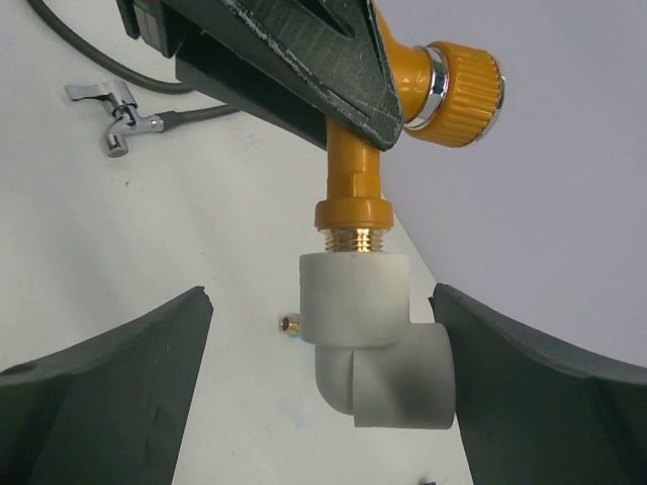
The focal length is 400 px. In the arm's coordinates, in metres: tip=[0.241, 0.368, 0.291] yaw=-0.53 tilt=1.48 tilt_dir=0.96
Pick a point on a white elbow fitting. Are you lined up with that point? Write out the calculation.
White elbow fitting: at (379, 344)
Going straight down, the gripper lands at: (320, 294)
Gap right in the picture ≈ -0.001 m
Gap up in the picture ≈ -0.027 m
Picture right, in the arm's axes = (cos(yaw), sin(yaw)) = (cos(-0.53), sin(-0.53)) = (0.863, -0.506)
Picture up, in the arm's axes = (-sin(yaw), cos(yaw)) = (0.506, 0.863)
Move = gap right × picture right + gap up × picture up = -0.001 × (0.863, -0.506) + (-0.027) × (0.506, 0.863) = (-0.015, -0.023) m
Target = tip + move = (0.241, 0.368) + (-0.015, -0.023) = (0.226, 0.345) m
Length of the move = √((-0.015)² + (-0.023)²) = 0.027 m
Lined up (within 0.02 m)? 0.027 ≥ 0.02, so no
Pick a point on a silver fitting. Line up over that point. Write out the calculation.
Silver fitting: at (116, 119)
Going straight down, the gripper lands at: (320, 294)
Gap right in the picture ≈ -0.083 m
Gap up in the picture ≈ 0.283 m
Picture right, in the arm's axes = (cos(yaw), sin(yaw)) = (cos(-0.53), sin(-0.53)) = (0.863, -0.506)
Picture up, in the arm's axes = (-sin(yaw), cos(yaw)) = (0.506, 0.863)
Move = gap right × picture right + gap up × picture up = -0.083 × (0.863, -0.506) + 0.283 × (0.506, 0.863) = (0.072, 0.286) m
Target = tip + move = (0.241, 0.368) + (0.072, 0.286) = (0.313, 0.654) m
Length of the move = √(0.072² + 0.286²) = 0.295 m
Lined up before moving (within 0.02 m)? 0.295 ≥ 0.02, so no
